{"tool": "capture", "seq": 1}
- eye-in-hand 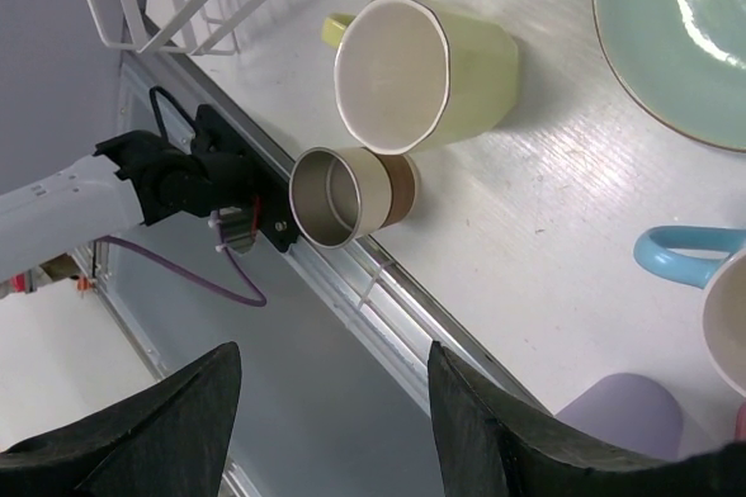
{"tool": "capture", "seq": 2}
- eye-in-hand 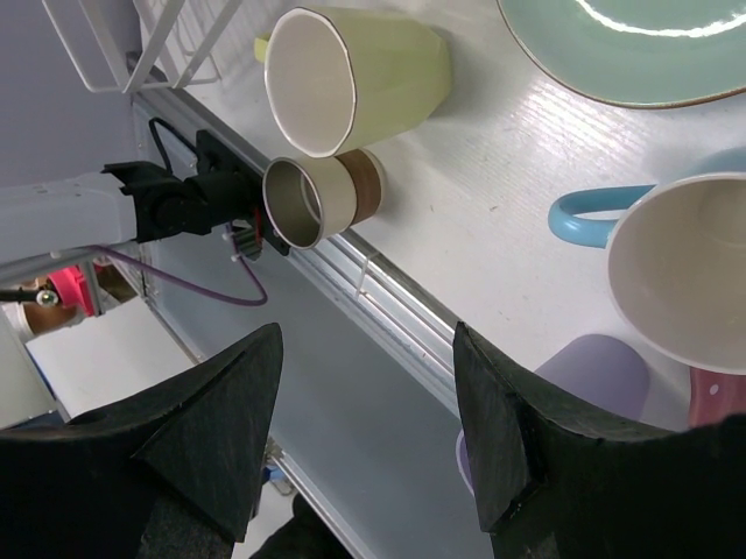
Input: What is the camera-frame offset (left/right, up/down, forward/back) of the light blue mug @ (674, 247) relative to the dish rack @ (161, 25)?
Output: right: 12.8 inches, down: 7.4 inches, back: 5.5 inches
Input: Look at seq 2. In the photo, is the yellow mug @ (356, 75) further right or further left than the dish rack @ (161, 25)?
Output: right
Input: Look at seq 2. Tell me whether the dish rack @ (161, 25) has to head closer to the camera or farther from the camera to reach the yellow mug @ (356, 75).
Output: closer
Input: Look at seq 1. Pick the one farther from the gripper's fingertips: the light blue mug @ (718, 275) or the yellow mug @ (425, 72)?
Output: the yellow mug
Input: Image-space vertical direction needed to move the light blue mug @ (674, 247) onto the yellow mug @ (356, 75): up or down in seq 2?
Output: up
